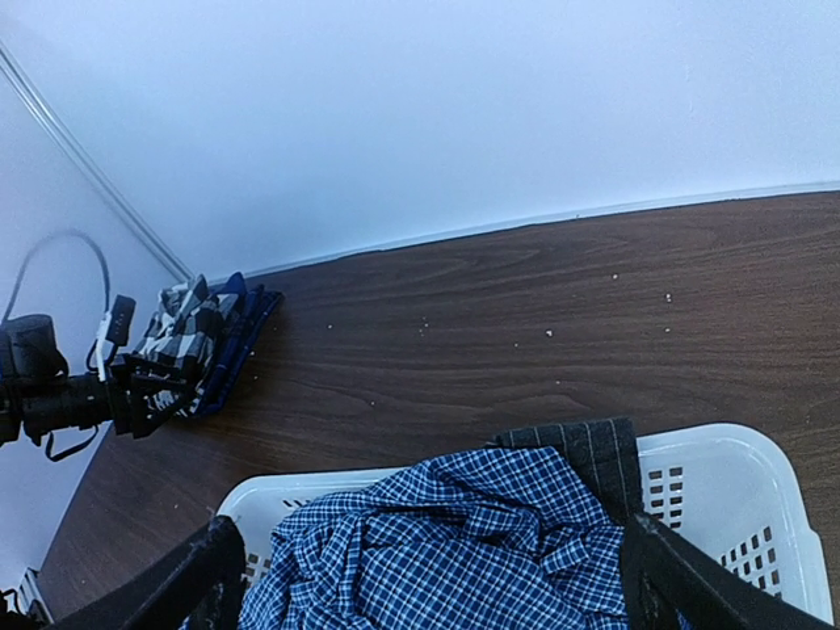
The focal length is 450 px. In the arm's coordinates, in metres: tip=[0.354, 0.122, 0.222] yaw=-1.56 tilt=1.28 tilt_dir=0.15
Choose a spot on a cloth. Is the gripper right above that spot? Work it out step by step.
Cloth: pixel (491, 537)
Spot straight below the gripper: (548, 611)
Gap right in the image: about -0.022 m
Gap up in the image: about 0.040 m
Image right, in the arm's axes = (cos(yaw), sin(yaw)) = (cos(-1.56), sin(-1.56)) = (0.011, -1.000)
Image up, in the arm's axes = (-sin(yaw), cos(yaw)) = (1.000, 0.011)
Move = gap right * image right + gap up * image up = -0.022 * (0.011, -1.000) + 0.040 * (1.000, 0.011) = (0.040, 0.022) m
Target = tip + move = (0.354, 0.122) + (0.040, 0.022) = (0.394, 0.144) m
Length of the move = sqrt(0.040^2 + 0.022^2) = 0.046 m
Lined up (within 0.02 m)? 0.046 >= 0.02, so no
